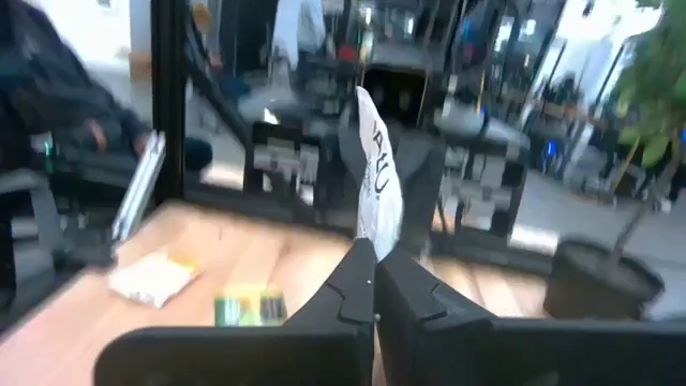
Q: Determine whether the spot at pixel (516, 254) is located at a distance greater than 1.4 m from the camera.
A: nope
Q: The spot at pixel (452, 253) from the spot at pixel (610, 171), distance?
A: Around 4.31 m, point to point.
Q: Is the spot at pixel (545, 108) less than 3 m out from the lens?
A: nope
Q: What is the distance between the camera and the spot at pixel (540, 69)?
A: Depth: 3.57 m.
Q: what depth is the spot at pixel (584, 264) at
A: Approximately 0.45 m.
